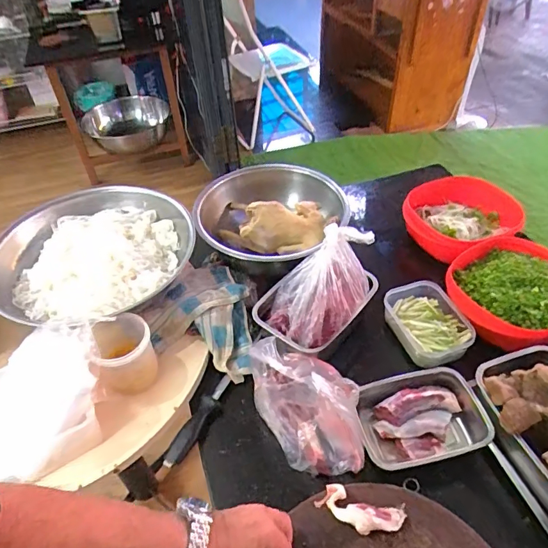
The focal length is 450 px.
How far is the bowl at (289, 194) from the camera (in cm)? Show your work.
Edges: (192, 213), (350, 213)
True size ≈ 33.4 cm
Size in pixels = 350 - 192 = 158 px
Depth = focal length × true size / size in pixels = 450 × 33.4 / 158 = 95.1 cm
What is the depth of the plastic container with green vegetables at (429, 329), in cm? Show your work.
Edges: (403, 285), (453, 361)
True size ≈ 16.0 cm
Size in pixels = √((453 - 403)² + (361 - 285)²) = 91 px
Depth = focal length × true size / size in pixels = 450 × 16.0 / 91 = 79.1 cm
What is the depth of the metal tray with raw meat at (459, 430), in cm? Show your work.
Edges: (364, 446), (488, 415)
True size ≈ 19.1 cm
Size in pixels = √((488 - 364)² + (446 - 415)²) = 128 px
Depth = focal length × true size / size in pixels = 450 × 19.1 / 128 = 67.1 cm
